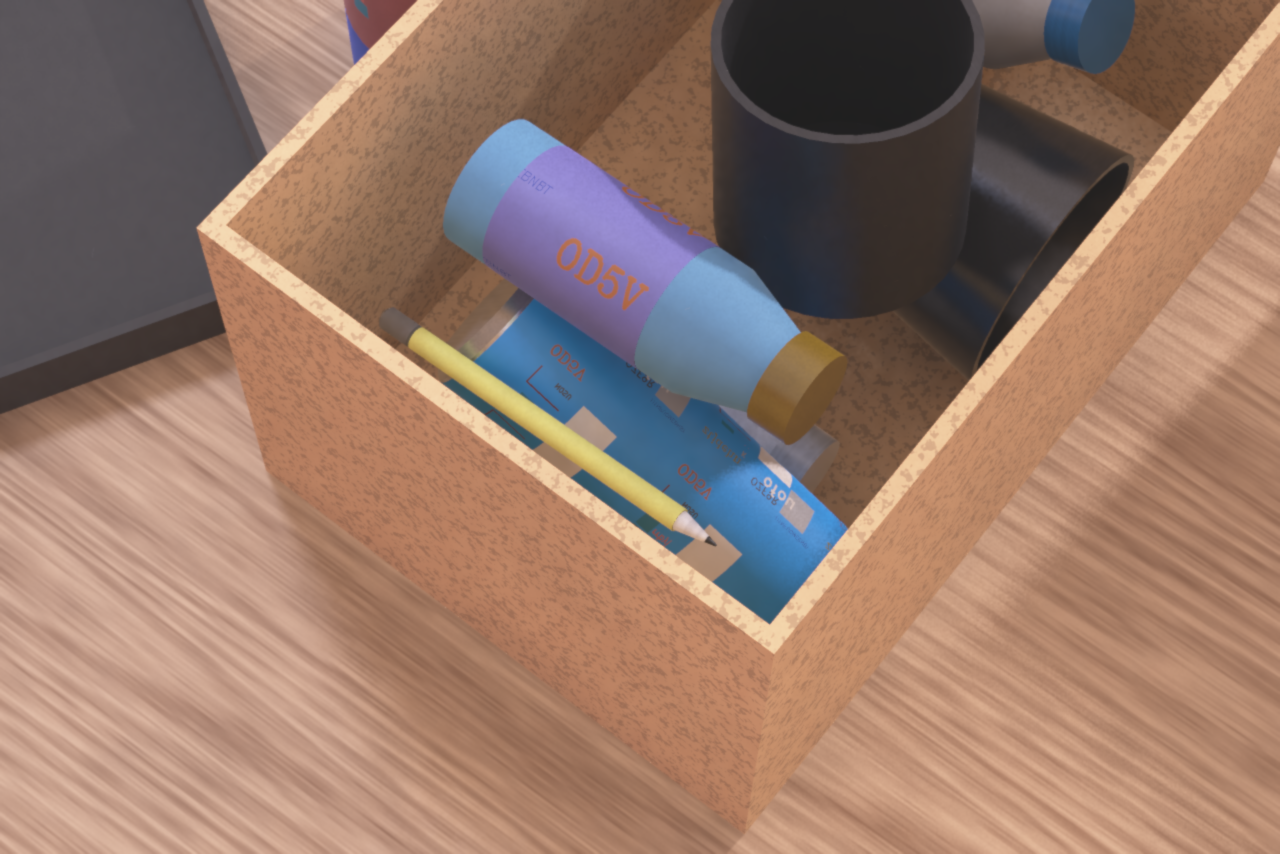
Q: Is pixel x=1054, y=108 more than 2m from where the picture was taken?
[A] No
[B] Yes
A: [A] No
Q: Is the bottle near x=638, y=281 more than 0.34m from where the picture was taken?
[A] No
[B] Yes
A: [B] Yes
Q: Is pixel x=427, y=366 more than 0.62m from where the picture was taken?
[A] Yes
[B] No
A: [A] Yes
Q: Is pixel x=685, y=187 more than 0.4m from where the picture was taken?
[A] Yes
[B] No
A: [A] Yes
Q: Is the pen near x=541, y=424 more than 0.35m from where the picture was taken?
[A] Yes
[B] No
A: [A] Yes
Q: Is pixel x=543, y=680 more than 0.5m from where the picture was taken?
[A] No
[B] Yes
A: [B] Yes
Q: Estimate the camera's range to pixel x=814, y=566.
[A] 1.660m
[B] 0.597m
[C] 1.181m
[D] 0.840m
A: [D] 0.840m
